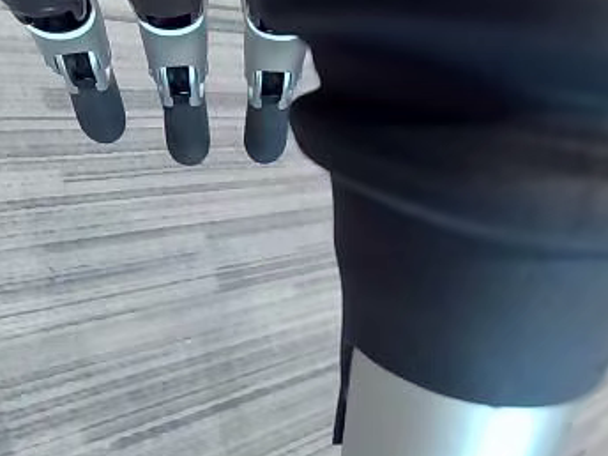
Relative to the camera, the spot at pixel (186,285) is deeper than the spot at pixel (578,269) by 60.8 centimetres.
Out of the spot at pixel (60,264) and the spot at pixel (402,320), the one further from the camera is the spot at pixel (60,264).
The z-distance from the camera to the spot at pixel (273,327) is 72.2 centimetres.
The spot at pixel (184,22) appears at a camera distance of 14.6 centimetres.
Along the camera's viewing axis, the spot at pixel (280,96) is 15.2 centimetres out.
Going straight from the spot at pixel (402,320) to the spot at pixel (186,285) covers 62.3 centimetres.
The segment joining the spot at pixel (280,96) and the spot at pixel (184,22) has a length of 3.3 centimetres.
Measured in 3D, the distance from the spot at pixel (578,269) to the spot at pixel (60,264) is 60.9 centimetres.
